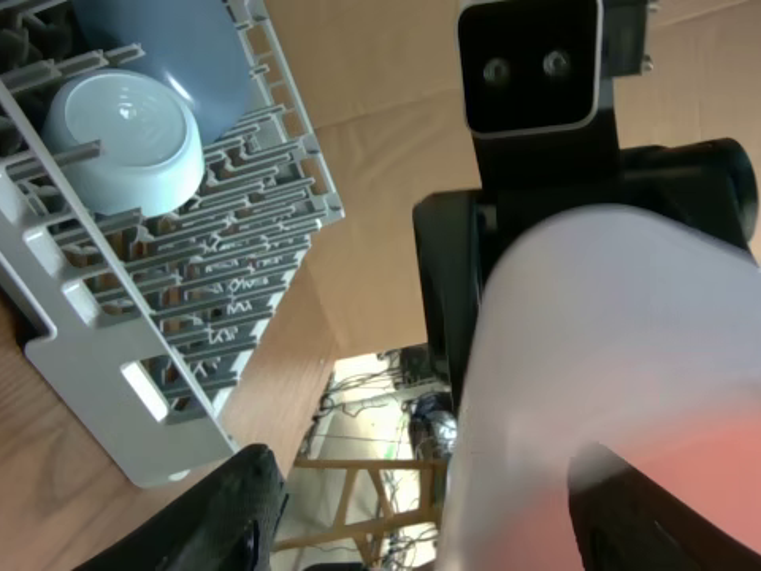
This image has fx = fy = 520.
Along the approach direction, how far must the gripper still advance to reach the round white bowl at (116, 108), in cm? Looks like 33.2 cm.
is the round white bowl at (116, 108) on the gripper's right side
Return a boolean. false
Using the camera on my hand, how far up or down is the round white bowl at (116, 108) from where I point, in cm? A correction of 2.3 cm up.
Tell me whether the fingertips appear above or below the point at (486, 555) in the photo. The fingertips appear above the point at (486, 555) in the photo.
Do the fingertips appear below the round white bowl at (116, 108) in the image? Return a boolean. True.
